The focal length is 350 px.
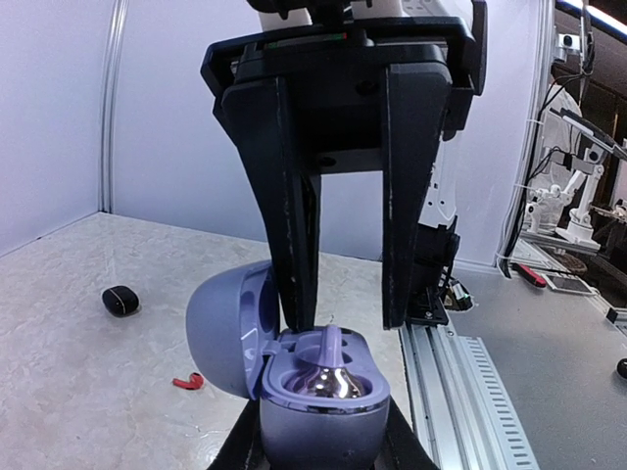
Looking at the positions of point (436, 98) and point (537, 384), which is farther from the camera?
point (537, 384)

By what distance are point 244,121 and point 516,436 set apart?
1.273ft

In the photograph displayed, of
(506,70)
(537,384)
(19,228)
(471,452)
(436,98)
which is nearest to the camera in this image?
(436,98)

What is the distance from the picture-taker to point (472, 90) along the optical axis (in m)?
0.11

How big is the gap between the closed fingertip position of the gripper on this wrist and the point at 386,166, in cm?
7.3

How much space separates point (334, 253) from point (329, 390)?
0.76 meters

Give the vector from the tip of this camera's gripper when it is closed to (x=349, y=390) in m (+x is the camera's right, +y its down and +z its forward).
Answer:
(0.005, -0.021, -0.033)

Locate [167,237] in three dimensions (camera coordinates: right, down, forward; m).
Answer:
(-0.305, 0.004, 0.674)

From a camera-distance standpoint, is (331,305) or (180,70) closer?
(331,305)

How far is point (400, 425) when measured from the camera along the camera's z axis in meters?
0.07

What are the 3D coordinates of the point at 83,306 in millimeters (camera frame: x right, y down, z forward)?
(-318, 98, 397)

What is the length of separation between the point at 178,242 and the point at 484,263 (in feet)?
2.30

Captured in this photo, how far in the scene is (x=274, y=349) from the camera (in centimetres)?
8.0

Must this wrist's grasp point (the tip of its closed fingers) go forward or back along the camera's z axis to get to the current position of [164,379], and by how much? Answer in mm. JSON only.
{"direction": "forward", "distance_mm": 222}

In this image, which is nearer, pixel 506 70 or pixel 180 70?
pixel 506 70

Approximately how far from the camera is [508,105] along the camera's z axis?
0.65m

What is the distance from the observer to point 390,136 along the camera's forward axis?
9.3cm

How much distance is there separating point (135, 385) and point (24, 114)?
1.916ft

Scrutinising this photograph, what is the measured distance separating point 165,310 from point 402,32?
1.451 ft

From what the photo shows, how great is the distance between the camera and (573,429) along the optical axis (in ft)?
0.92

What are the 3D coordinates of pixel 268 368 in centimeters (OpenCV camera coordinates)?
(-1.0, 2.8, 6.9)

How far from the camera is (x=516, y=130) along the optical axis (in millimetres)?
669

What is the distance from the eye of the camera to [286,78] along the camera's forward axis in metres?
0.10

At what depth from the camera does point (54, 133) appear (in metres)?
0.58

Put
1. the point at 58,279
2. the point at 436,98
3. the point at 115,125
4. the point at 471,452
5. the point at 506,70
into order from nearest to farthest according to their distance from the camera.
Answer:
the point at 436,98 → the point at 471,452 → the point at 58,279 → the point at 506,70 → the point at 115,125

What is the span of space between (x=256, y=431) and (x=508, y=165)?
2.646 ft

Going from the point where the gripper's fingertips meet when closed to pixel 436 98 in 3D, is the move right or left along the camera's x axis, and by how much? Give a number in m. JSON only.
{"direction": "right", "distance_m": 0.034}
